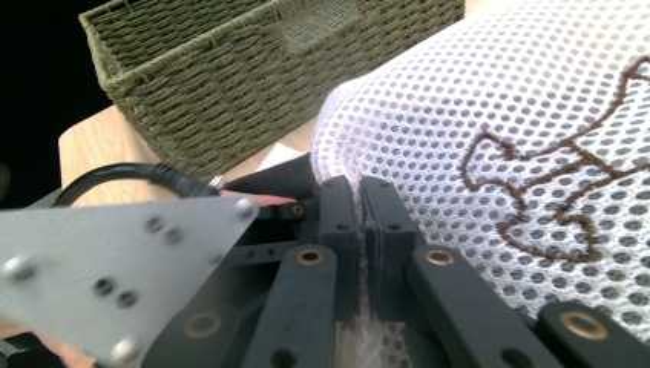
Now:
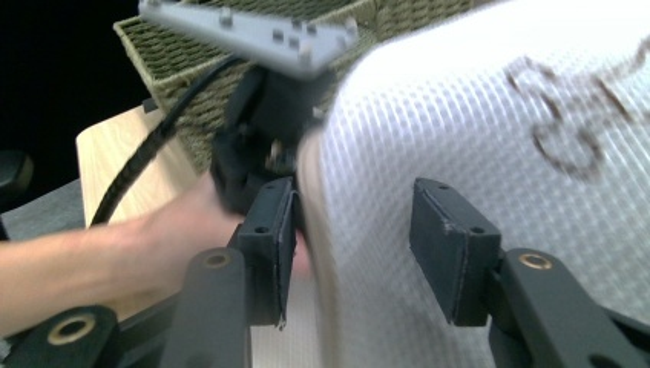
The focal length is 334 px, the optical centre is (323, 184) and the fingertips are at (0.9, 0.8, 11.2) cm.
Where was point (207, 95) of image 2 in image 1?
[169, 90]
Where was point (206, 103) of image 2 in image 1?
[169, 99]
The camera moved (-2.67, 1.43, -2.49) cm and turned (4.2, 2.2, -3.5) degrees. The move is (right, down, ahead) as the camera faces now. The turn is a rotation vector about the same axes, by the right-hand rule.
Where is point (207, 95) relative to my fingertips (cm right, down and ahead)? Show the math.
Match in image 1: (169, 90)
Lens distortion: small
Corrected for the turn = (169, 90) rotated by (-4.2, -2.2, 3.5) degrees = (162, 105)
Parallax in x = 162 − 207 = -45 px
Pixels from centre = 162 − 323 = -161 px
Depth = (focal length × move right − pixels from centre × move ahead) ÷ parallax = (334 × (-2.67) − (-161) × (-2.49)) ÷ (-45) = (-891.78 − 400.89) ÷ (-45) = -1292.67 ÷ (-45) = 28.7 cm
Right of the camera = (x − centre x) × depth ÷ focal length = (207 − 323) × 28.7 ÷ 334 = -10.0 cm
Down from the camera = (y − centre y) × depth ÷ focal length = (95 − 184) × 28.7 ÷ 334 = -7.6 cm
Offset = (right, down, depth) − fingertips = (-10.0, -7.6, 28.7) − (0.9, 0.8, 11.2) = (-10.9, -8.4, 17.5) cm
Between the fingers? no
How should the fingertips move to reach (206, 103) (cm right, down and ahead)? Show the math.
Match in image 1: (169, 99)
Lens distortion: small
Corrected for the turn = (169, 99) rotated by (-4.2, -2.2, 3.5) degrees = (161, 114)
Parallax in x = 161 − 206 = -45 px
Pixels from centre = 161 − 323 = -162 px
Depth = (focal length × move right − pixels from centre × move ahead) ÷ parallax = (334 × (-2.67) − (-162) × (-2.49)) ÷ (-45) = (-891.78 − 403.38) ÷ (-45) = -1295.16 ÷ (-45) = 28.8 cm
Right of the camera = (x − centre x) × depth ÷ focal length = (206 − 323) × 28.8 ÷ 334 = -10.1 cm
Down from the camera = (y − centre y) × depth ÷ focal length = (103 − 184) × 28.8 ÷ 334 = -7.0 cm
Offset = (right, down, depth) − fingertips = (-10.1, -7.0, 28.8) − (0.9, 0.8, 11.2) = (-11.0, -7.8, 17.6) cm
Between the fingers? no
